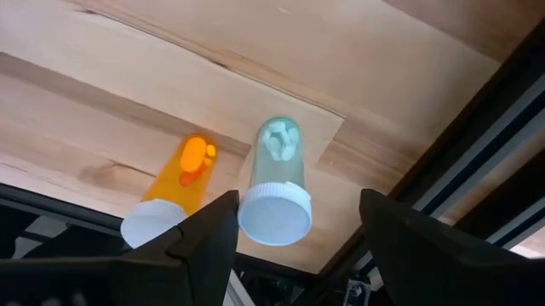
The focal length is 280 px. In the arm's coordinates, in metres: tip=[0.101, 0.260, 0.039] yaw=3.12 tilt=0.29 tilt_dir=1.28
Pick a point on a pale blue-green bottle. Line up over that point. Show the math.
Pale blue-green bottle: pixel (277, 182)
Where the gripper would land: (304, 199)
Offset right in the picture ≈ -0.011 m
Offset up in the picture ≈ 0.013 m
Picture right, in the arm's axes = (cos(yaw), sin(yaw)) = (cos(3.12), sin(3.12)) = (-1.000, 0.022)
Picture up, in the arm's axes = (-sin(yaw), cos(yaw)) = (-0.022, -1.000)
Move = offset right × picture right + offset up × picture up = -0.011 × (-1.000, 0.022) + 0.013 × (-0.022, -1.000) = (0.011, -0.013) m
Target = tip + move = (0.101, 0.260) + (0.011, -0.013) = (0.112, 0.247) m
Distance to move = √(0.011² + (-0.013)²) = 0.017 m
Lined up already (within 0.02 m)? 0.017 < 0.02, so yes
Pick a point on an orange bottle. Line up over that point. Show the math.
Orange bottle: pixel (174, 191)
Where the gripper would land: (304, 199)
Offset right in the picture ≈ -0.054 m
Offset up in the picture ≈ -0.002 m
Picture right, in the arm's axes = (cos(yaw), sin(yaw)) = (cos(3.12), sin(3.12)) = (-1.000, 0.022)
Picture up, in the arm's axes = (-sin(yaw), cos(yaw)) = (-0.022, -1.000)
Move = offset right × picture right + offset up × picture up = -0.054 × (-1.000, 0.022) + (-0.002) × (-0.022, -1.000) = (0.054, 0.001) m
Target = tip + move = (0.101, 0.260) + (0.054, 0.001) = (0.155, 0.261) m
Distance to move = √(0.054² + 0.001²) = 0.054 m
Lined up already (within 0.02 m)? 0.054 ≥ 0.02, so no
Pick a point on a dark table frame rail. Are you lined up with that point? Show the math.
Dark table frame rail: pixel (477, 144)
Where the gripper would land: (304, 199)
Offset right in the picture ≈ 0.080 m
Offset up in the picture ≈ 0.006 m
Picture right, in the arm's axes = (cos(yaw), sin(yaw)) = (cos(3.12), sin(3.12)) = (-1.000, 0.022)
Picture up, in the arm's axes = (-sin(yaw), cos(yaw)) = (-0.022, -1.000)
Move = offset right × picture right + offset up × picture up = 0.080 × (-1.000, 0.022) + 0.006 × (-0.022, -1.000) = (-0.080, -0.004) m
Target = tip + move = (0.101, 0.260) + (-0.080, -0.004) = (0.021, 0.256) m
Distance to move = √((-0.080)² + (-0.004)²) = 0.080 m
Lined up (within 0.02 m)? 0.080 ≥ 0.02, so no
